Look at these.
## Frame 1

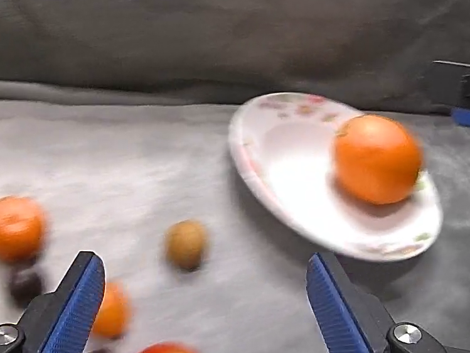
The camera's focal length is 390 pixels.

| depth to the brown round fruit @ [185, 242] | 0.209 metres |
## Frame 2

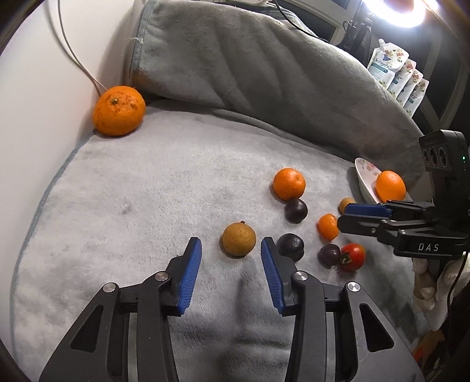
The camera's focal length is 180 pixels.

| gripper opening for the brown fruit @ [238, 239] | 0.028 metres |
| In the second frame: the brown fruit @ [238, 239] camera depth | 0.131 metres |
